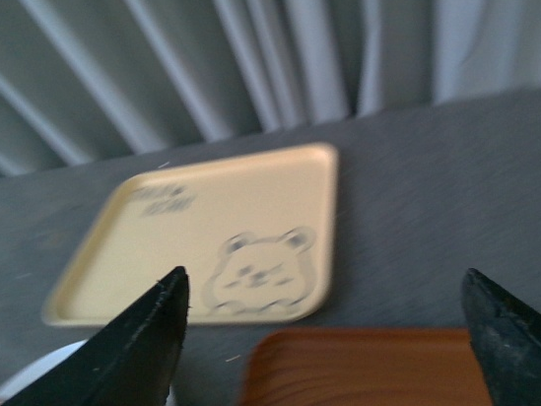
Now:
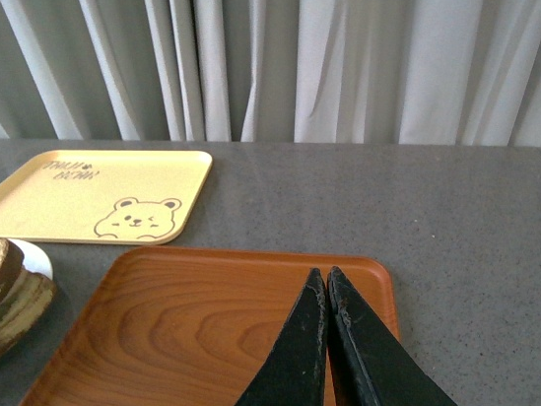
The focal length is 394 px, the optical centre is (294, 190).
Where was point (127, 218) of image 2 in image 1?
[244, 271]
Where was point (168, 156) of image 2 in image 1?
[273, 159]
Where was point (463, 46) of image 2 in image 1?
out of view
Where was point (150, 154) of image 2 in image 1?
[248, 160]
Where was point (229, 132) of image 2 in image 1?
[344, 105]
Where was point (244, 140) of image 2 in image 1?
[368, 112]
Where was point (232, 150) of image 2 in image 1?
[355, 132]
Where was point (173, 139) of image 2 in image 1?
[270, 128]
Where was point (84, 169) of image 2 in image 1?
[174, 195]
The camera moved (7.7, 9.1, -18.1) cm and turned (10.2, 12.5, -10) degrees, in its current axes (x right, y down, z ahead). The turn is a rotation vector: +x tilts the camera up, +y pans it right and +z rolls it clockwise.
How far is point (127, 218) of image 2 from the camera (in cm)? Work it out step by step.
Same point in image 1: (244, 271)
Lens distortion: small
Corrected for the turn = (244, 271) rotated by (-10.2, -12.5, 10) degrees = (126, 336)
Shift in y = 336 - 218 = 118 px
Pixels from centre = 336 - 190 = 146 px
Depth = (focal length * move down - pixels from centre * move ahead) / shift = (394 * 9.1 - 146 * (-18.1)) / 118 = (3585.4 - (-2642.6)) / 118 = 6228 / 118 = 52.8 cm
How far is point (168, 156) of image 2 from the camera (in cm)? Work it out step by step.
Same point in image 1: (273, 159)
Lens distortion: small
Corrected for the turn = (273, 159) rotated by (-10.2, -12.5, 10) degrees = (184, 218)
Shift in y = 218 - 156 = 62 px
Pixels from centre = 218 - 190 = 28 px
Depth = (focal length * move down - pixels from centre * move ahead) / shift = (394 * 9.1 - 28 * (-18.1)) / 62 = (3585.4 - (-506.8)) / 62 = 4092.2 / 62 = 66.0 cm
